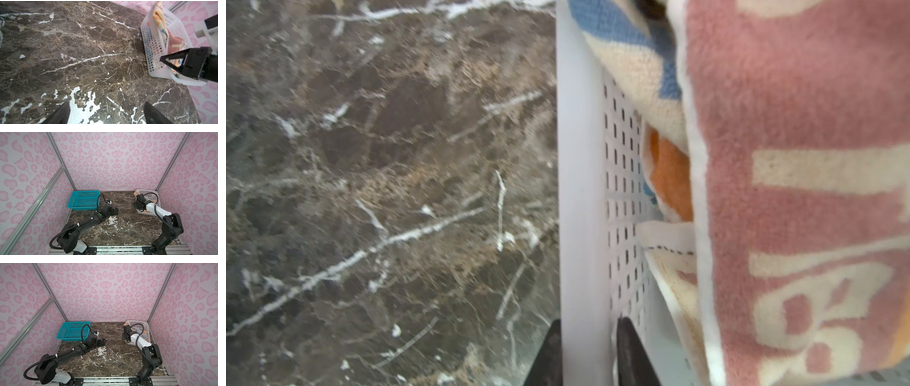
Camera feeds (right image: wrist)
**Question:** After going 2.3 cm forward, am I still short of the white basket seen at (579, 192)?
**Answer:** No.

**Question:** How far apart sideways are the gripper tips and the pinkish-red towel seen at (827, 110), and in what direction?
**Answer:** Right by 5.9 cm.

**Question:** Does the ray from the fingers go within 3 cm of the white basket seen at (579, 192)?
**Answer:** No.

